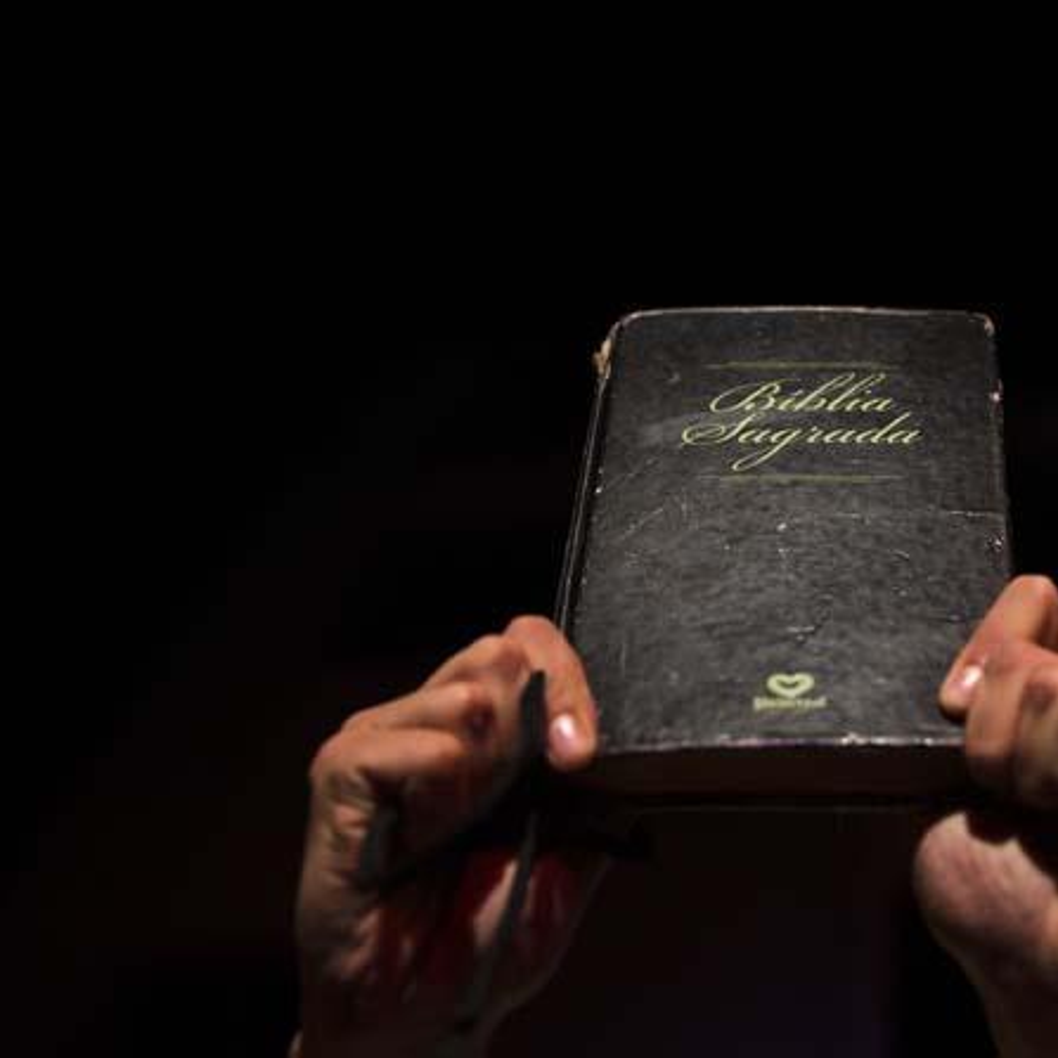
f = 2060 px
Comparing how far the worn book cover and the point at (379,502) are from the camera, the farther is the point at (379,502).
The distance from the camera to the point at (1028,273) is 100 centimeters.
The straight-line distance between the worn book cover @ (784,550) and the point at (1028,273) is 32 centimeters.
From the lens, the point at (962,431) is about 77 centimeters away.
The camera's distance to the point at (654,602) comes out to 72 centimeters.
